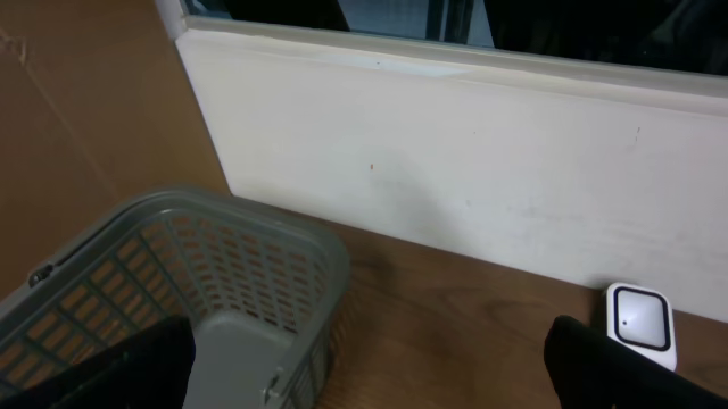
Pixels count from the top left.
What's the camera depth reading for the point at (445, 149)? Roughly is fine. 58 cm
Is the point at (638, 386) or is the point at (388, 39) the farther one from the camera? The point at (388, 39)
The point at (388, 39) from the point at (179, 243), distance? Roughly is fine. 41 cm
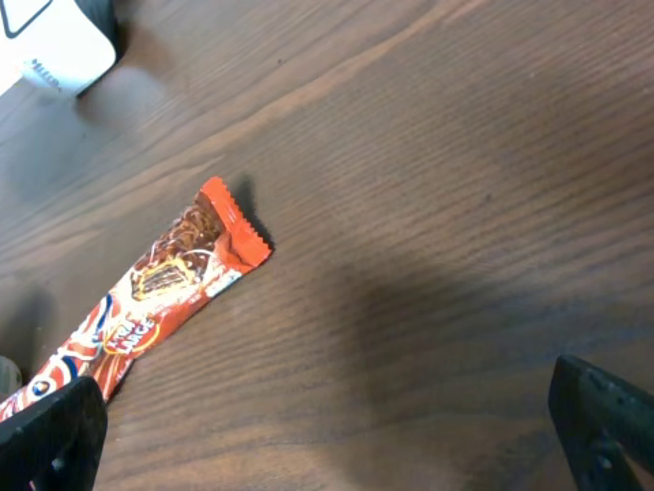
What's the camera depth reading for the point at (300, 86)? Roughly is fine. 25 cm
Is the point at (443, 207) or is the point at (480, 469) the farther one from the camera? The point at (443, 207)
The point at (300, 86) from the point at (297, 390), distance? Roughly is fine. 16 cm
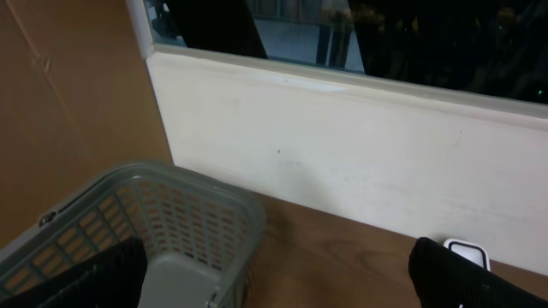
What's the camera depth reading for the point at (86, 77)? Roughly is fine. 54 cm
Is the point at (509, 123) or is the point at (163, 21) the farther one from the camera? The point at (163, 21)
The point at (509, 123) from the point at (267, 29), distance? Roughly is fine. 48 cm
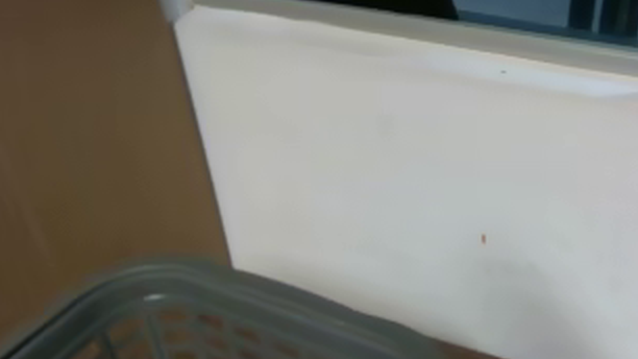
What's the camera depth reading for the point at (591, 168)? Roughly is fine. 59 cm
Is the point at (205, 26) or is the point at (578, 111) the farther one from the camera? The point at (205, 26)
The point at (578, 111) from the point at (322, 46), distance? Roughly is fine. 26 cm
